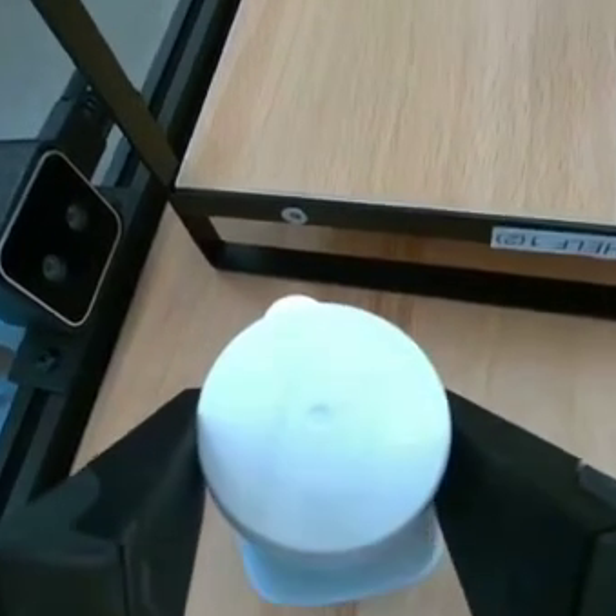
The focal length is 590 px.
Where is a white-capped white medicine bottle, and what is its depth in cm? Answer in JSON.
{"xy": [322, 429], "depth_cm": 8.5}
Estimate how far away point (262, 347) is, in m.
0.092
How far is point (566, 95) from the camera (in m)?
0.147
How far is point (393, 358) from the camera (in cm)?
9.0
